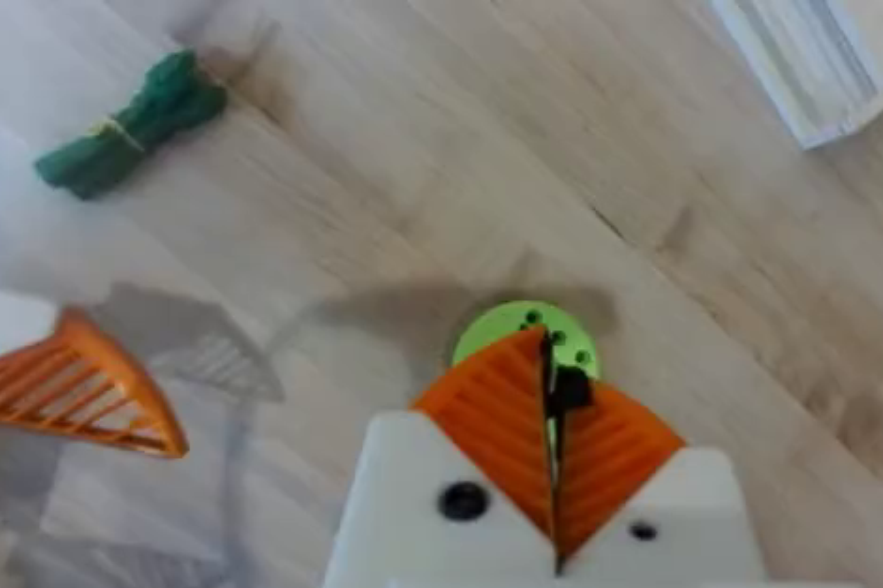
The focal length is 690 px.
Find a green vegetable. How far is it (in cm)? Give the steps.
Position in the image: (132, 124)
Edges: (64, 189), (205, 73)
Size in the image = √((205 - 64)² + (189 - 73)²) = 183 px
Real size ≈ 9.1 cm
Distance = focal length × real size / size in the image = 690 × 9.1 / 183 = 34.3 cm
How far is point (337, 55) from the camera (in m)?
0.390
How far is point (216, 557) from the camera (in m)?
0.385
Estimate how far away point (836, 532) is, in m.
0.476
